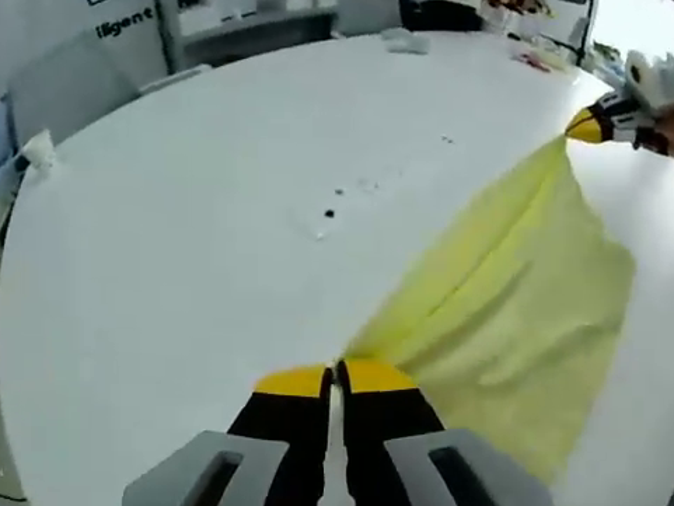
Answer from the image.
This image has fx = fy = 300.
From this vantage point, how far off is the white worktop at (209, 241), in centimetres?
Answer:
Somewhere near 27.9 centimetres.
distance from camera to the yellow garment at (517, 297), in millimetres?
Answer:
It's roughly 233 millimetres from the lens.
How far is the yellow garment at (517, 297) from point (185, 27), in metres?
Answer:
~1.889 metres
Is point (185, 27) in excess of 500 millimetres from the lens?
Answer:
yes
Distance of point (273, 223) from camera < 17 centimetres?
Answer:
no
